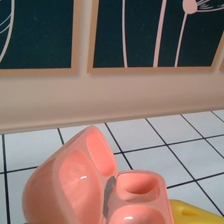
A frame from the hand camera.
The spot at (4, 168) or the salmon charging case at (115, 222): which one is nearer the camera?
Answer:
the salmon charging case at (115, 222)
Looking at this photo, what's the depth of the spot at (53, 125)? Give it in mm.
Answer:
532 mm
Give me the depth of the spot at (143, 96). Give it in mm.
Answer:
591 mm
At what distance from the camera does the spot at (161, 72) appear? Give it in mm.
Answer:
572 mm
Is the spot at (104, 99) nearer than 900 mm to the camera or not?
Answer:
yes
